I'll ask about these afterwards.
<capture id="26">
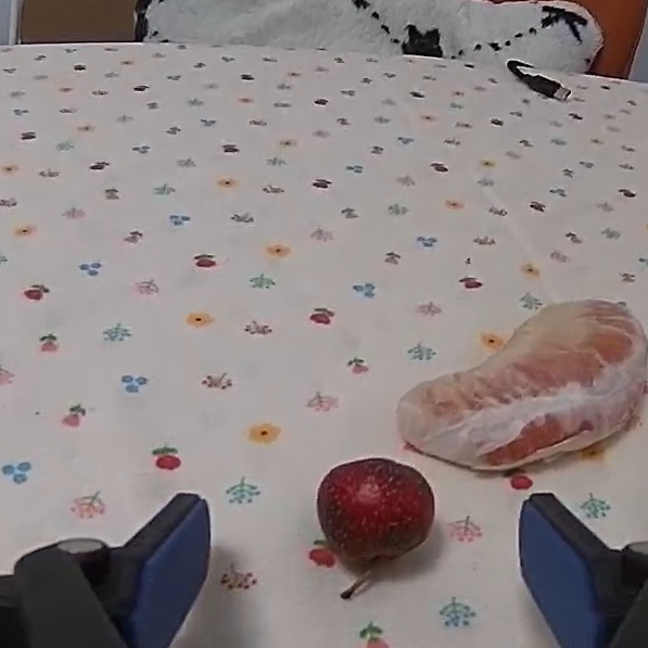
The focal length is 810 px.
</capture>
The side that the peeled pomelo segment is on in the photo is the right.
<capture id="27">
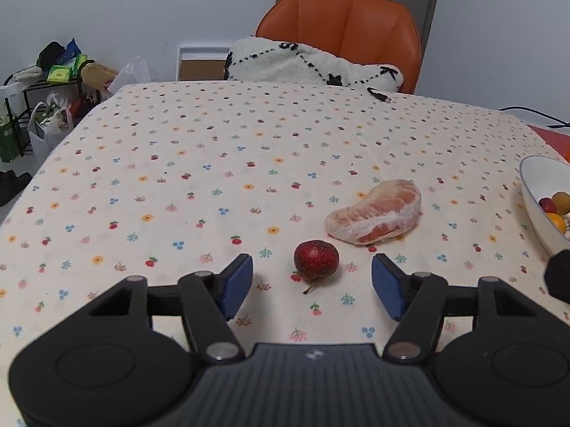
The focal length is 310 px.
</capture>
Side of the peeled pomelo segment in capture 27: right.
